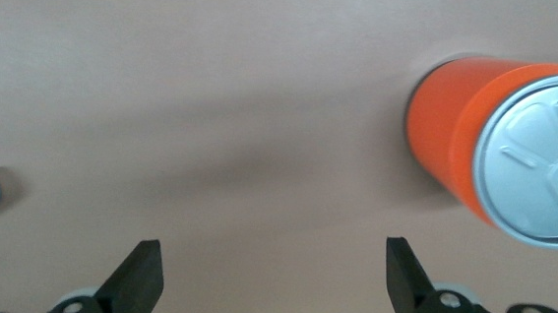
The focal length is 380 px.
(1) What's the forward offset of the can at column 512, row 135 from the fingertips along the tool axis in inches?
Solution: 7.1 in
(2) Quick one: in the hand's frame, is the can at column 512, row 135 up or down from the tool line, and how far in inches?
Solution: 0.4 in up
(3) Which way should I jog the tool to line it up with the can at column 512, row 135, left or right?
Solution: Right
